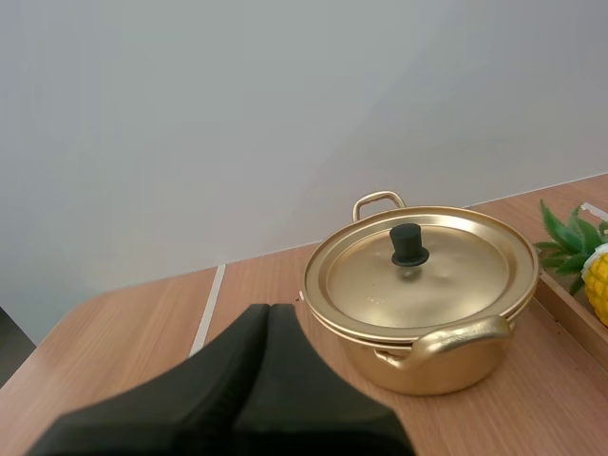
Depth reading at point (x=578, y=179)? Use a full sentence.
Point (x=578, y=179) appears at a camera distance of 18.7 in.
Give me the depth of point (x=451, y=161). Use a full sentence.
Point (x=451, y=161) appears at a camera distance of 18.0 in.
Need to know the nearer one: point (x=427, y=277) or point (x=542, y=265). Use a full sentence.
Checking point (x=427, y=277) against point (x=542, y=265), the one with less depth is point (x=427, y=277).
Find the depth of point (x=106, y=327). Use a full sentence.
The z-distance from the camera to point (x=106, y=327) is 17.2 in.
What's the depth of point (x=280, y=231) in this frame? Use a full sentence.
The z-distance from the camera to point (x=280, y=231) is 19.3 in.
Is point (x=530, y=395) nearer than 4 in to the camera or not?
No.
